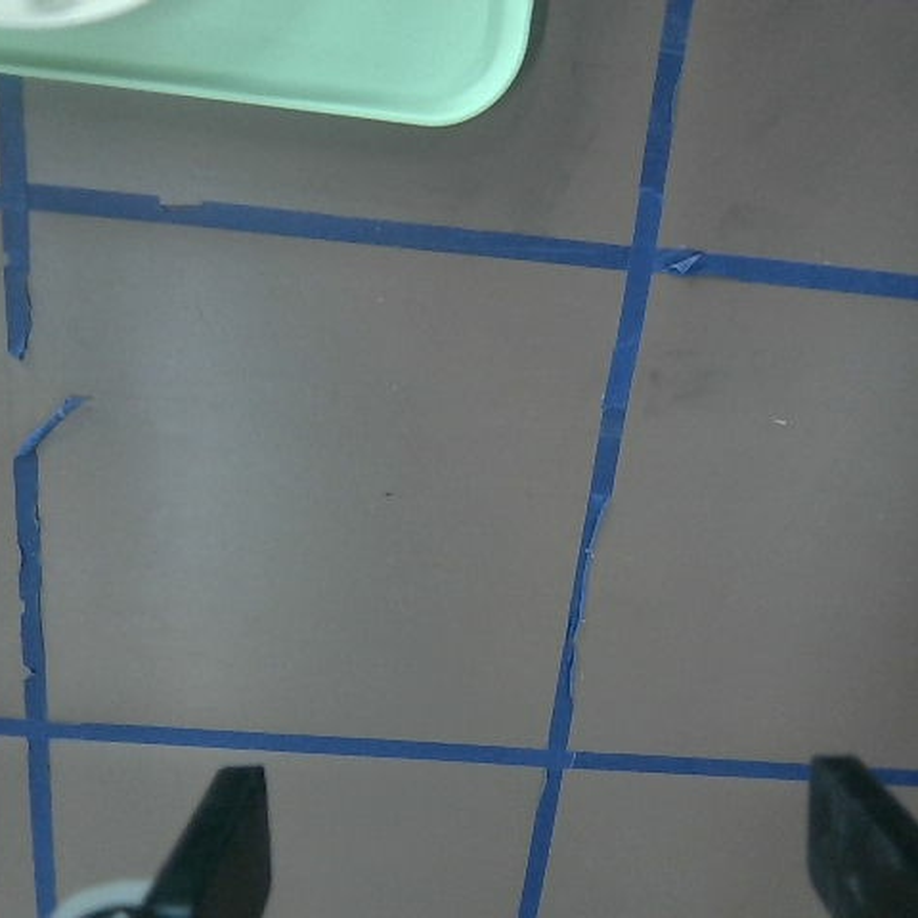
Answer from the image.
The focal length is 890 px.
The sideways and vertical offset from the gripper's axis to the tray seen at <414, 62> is 0.03 meters left and 0.19 meters up.
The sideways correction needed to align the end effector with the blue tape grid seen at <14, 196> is 0.19 meters left.
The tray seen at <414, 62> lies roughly 0.27 meters from the fingertips.
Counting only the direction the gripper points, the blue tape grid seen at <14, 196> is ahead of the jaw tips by 0.19 meters.
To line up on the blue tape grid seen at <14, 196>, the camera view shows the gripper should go up.
